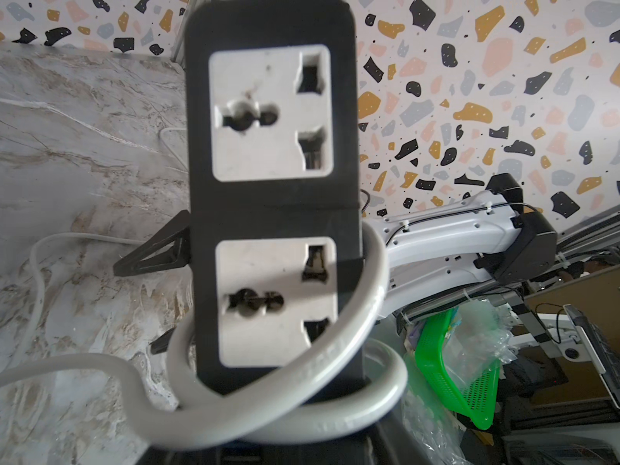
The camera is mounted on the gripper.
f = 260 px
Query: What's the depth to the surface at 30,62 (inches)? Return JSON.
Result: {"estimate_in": 16.4}
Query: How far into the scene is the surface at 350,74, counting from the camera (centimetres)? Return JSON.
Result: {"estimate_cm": 6.9}
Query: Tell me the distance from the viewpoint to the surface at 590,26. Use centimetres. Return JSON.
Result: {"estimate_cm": 51.9}
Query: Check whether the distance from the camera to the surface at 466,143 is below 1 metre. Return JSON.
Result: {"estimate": true}
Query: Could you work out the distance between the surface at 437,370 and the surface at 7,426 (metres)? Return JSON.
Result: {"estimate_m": 0.809}
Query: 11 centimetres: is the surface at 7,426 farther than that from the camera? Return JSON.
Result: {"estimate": true}
